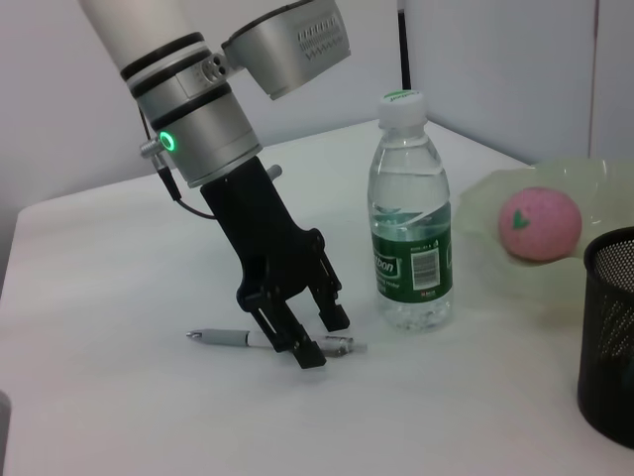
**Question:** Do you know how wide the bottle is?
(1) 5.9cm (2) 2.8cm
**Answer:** (1) 5.9cm

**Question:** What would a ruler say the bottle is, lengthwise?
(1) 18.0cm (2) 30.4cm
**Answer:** (1) 18.0cm

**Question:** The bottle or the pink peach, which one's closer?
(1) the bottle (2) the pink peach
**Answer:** (1) the bottle

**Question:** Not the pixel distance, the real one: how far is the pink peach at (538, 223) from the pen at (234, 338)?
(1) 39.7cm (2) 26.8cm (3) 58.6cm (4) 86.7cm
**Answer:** (2) 26.8cm

